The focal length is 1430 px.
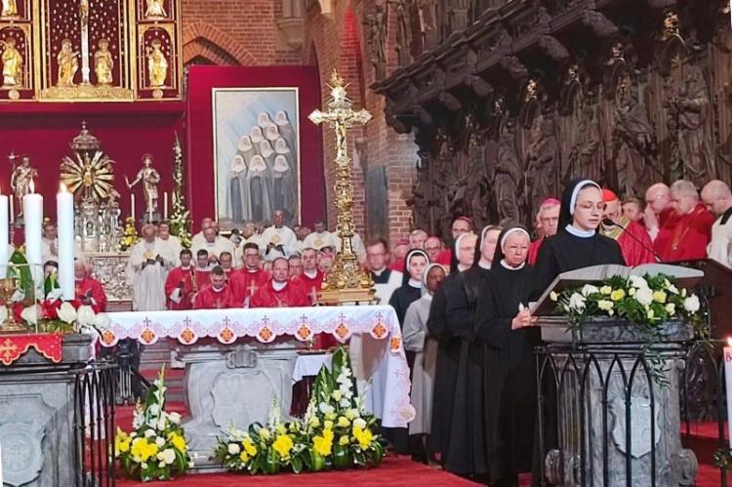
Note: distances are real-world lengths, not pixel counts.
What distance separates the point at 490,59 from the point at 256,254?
10.6ft

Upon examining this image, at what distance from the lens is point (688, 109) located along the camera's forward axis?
11109 millimetres

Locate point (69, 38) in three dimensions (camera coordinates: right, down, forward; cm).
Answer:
(-559, -387, 2700)

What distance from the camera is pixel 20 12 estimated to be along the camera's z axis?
26969 mm

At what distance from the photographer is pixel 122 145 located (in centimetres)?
2762

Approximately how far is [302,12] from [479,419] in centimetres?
2082

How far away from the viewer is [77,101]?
88.2 ft

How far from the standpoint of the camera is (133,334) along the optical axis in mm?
9477

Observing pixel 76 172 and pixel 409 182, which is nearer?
pixel 409 182

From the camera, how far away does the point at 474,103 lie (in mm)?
16766

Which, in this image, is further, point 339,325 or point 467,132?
point 467,132

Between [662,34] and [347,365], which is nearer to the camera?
[347,365]

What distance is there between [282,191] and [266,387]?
51.5 feet

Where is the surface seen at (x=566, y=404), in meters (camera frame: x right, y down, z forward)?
(0.88, 0.71, 6.27)

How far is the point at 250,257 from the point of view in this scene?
15.1 metres

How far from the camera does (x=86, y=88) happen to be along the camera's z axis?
26.9 m

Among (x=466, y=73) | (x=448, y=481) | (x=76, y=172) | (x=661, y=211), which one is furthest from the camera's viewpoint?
(x=76, y=172)

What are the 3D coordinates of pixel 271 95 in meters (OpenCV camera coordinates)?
(-1.69, -2.67, 25.69)

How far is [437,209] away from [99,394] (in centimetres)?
1244

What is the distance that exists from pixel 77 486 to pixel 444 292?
381cm

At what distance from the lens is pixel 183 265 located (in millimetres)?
19844

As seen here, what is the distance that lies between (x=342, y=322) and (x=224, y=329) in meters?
0.79

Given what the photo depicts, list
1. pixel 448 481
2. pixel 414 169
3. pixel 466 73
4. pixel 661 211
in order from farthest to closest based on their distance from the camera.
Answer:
1. pixel 414 169
2. pixel 466 73
3. pixel 661 211
4. pixel 448 481
